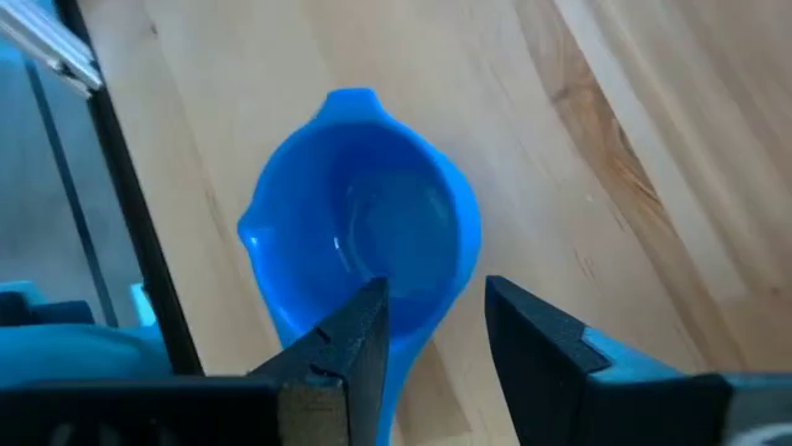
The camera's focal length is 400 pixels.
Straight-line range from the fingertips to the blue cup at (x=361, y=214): 7 cm.
